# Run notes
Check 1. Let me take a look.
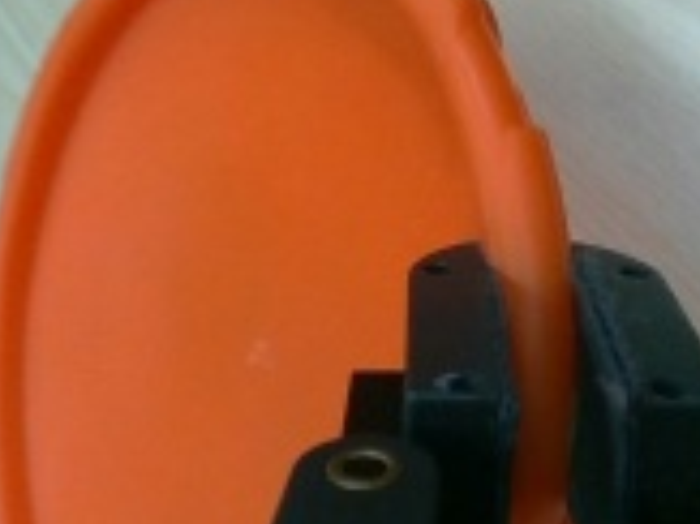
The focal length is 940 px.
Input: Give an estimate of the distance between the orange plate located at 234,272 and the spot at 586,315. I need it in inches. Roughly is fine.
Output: 4 in.
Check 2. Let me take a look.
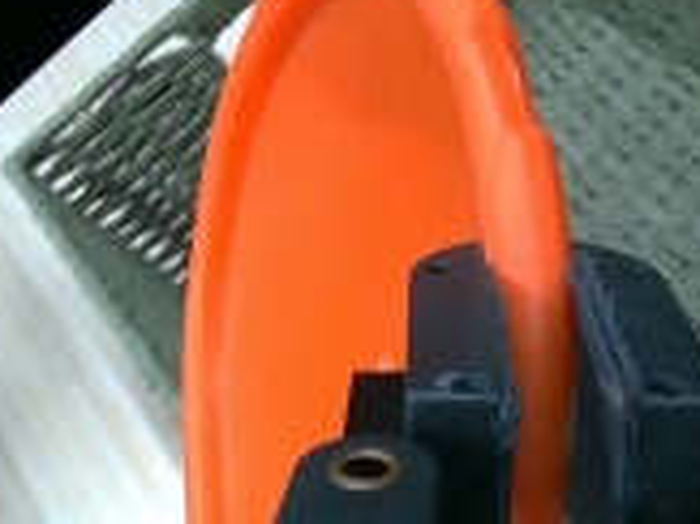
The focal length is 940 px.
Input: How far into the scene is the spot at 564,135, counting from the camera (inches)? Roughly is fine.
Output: 15 in.
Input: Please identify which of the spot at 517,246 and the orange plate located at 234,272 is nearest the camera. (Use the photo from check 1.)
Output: The spot at 517,246.
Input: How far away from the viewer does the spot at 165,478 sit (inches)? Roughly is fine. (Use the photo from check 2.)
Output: 16 in.
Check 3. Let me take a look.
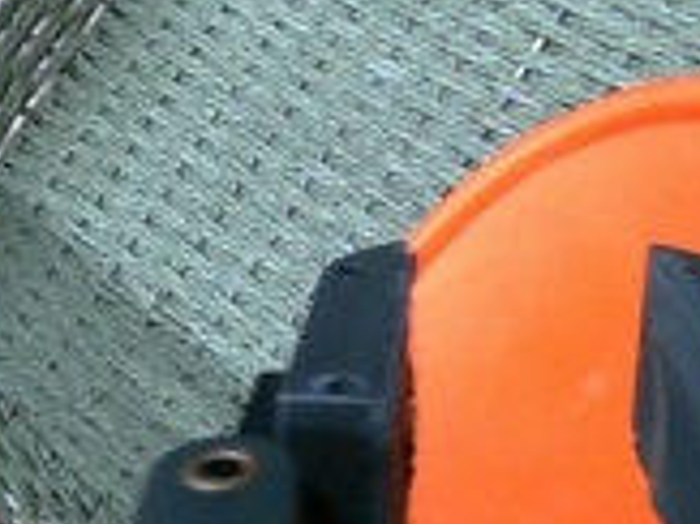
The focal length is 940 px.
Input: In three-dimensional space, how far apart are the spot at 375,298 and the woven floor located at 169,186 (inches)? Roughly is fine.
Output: 10 in.
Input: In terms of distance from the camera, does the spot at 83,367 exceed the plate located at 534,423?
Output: Yes.
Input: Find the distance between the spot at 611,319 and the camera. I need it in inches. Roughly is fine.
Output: 8 in.
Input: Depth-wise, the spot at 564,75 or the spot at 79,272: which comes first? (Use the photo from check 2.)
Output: The spot at 79,272.
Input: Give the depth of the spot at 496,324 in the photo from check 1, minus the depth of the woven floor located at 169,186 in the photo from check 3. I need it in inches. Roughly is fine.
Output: -10 in.
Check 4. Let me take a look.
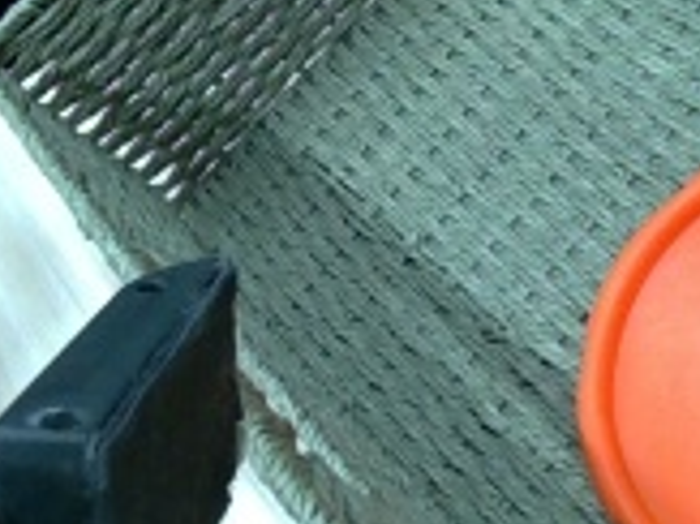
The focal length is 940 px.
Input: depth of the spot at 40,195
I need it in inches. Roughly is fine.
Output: 20 in.
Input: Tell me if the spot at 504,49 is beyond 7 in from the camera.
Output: Yes.
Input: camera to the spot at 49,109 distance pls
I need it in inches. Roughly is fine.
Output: 14 in.
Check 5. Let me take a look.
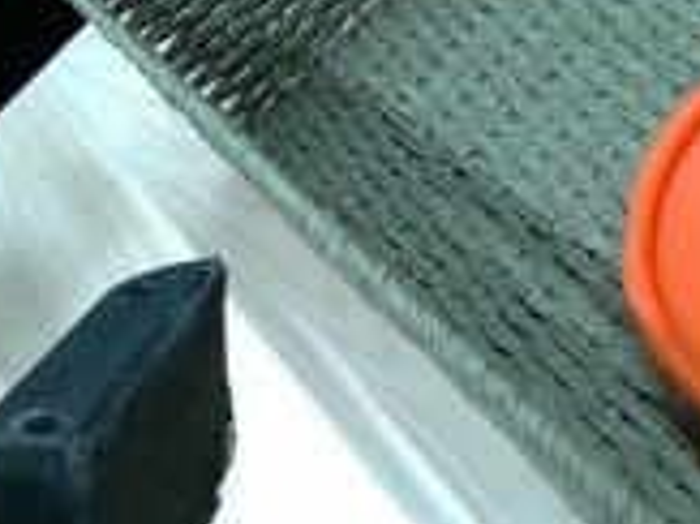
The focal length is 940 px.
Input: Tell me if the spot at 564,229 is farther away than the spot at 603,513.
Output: Yes.
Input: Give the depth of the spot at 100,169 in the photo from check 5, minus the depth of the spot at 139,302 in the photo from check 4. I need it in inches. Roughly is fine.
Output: 17 in.
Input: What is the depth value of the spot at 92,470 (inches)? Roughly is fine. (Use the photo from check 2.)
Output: 17 in.
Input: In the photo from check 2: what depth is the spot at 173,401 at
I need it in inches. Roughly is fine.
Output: 11 in.
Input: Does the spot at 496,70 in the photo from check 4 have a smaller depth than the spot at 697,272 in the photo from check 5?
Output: No.
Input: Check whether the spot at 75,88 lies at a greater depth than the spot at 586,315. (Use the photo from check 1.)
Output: Yes.
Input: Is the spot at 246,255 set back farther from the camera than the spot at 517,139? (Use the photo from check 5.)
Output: Yes.
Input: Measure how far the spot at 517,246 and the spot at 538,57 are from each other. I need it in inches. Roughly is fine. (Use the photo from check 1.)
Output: 4 in.
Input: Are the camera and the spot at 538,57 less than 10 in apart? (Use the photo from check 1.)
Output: Yes.
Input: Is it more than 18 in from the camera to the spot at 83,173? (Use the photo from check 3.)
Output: No.
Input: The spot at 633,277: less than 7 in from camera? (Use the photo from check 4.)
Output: No.
